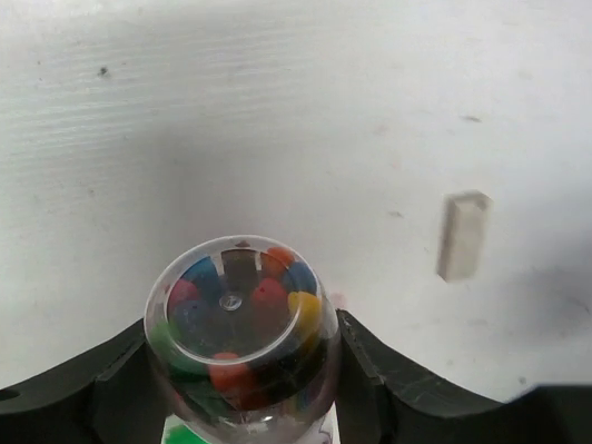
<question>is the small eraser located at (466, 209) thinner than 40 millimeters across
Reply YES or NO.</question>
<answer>YES.</answer>
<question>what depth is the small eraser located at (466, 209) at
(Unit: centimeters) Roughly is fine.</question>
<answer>24 centimeters.</answer>
